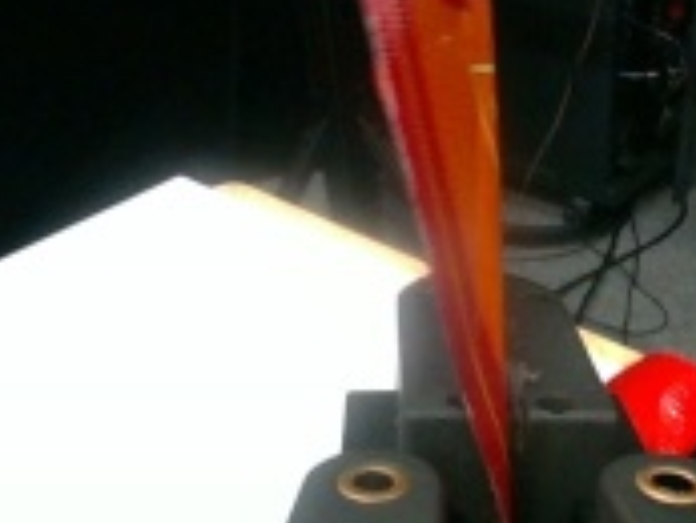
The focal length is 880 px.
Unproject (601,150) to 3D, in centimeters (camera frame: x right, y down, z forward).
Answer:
(50.4, -21.8, 172.8)

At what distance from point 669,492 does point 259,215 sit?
2.274 ft

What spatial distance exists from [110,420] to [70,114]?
99.1 centimetres

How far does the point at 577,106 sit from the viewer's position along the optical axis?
1.69 meters

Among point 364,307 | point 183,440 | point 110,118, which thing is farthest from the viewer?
point 110,118

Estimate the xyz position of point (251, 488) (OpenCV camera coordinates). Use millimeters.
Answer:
(-53, 126, 482)

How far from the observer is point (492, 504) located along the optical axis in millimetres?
77

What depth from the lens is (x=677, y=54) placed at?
188.7 cm

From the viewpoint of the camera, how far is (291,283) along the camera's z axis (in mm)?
655

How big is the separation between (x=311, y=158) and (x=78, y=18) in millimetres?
561

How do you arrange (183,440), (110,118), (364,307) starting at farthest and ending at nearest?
(110,118) > (364,307) > (183,440)

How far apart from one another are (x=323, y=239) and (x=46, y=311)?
0.22 meters

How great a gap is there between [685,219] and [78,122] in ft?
4.12

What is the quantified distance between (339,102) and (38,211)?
616mm

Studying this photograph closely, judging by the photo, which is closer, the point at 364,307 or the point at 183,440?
the point at 183,440

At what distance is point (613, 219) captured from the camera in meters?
1.88

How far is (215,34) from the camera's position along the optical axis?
1.61 m

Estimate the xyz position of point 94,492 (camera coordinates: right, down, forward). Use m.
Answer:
(-0.142, 0.131, 0.493)

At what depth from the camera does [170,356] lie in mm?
596

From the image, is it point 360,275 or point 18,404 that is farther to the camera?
point 360,275

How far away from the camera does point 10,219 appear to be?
54.85 inches

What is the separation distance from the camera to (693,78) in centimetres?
158.1
